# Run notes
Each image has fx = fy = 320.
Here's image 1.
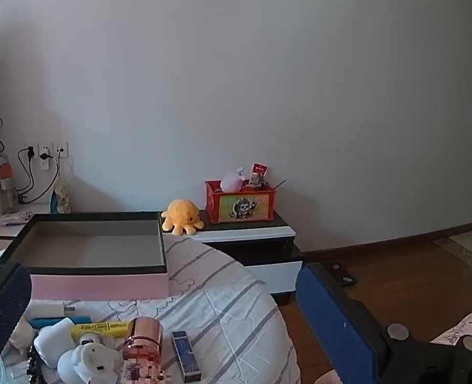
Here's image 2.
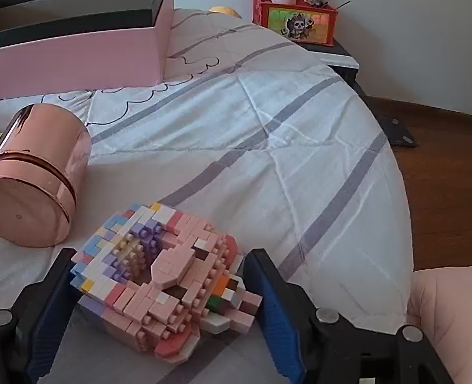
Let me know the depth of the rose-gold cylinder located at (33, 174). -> 0.10m or so.
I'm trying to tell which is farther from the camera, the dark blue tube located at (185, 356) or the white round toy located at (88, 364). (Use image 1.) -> My answer is the dark blue tube.
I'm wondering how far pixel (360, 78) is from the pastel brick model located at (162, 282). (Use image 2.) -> Just about 1.72m.
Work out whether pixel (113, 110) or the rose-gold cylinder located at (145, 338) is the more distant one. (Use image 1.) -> Pixel (113, 110), I'd say.
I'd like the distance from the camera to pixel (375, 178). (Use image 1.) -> It's about 2.01m away.
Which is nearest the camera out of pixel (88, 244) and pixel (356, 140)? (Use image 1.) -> Should be pixel (88, 244).
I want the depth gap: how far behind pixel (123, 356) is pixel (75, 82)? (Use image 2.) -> Close to 0.11m.
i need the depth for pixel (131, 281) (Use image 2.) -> Roughly 0.10m.
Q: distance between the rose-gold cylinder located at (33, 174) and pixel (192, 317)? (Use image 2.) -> Just about 0.08m.
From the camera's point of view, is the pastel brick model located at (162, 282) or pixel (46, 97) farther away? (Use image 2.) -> I think pixel (46, 97).
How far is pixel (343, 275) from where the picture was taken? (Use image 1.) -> Close to 1.85m.
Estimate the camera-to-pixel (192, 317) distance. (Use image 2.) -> Somewhere near 0.09m.
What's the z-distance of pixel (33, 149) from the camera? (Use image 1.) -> Somewhere near 1.41m.
